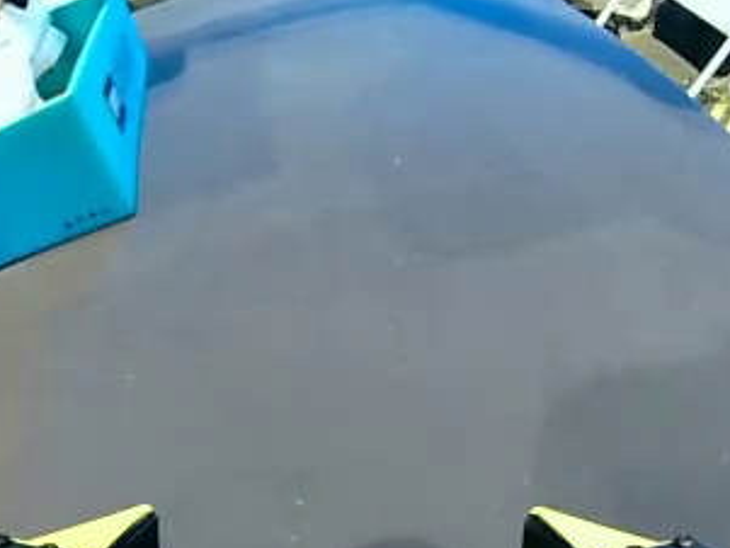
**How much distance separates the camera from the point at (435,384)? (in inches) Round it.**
~12 in

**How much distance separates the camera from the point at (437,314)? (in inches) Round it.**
~14 in

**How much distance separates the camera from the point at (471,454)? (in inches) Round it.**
~11 in

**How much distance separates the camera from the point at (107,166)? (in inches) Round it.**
~16 in

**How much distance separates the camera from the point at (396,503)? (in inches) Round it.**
~11 in

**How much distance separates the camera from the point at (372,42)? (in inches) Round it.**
~24 in

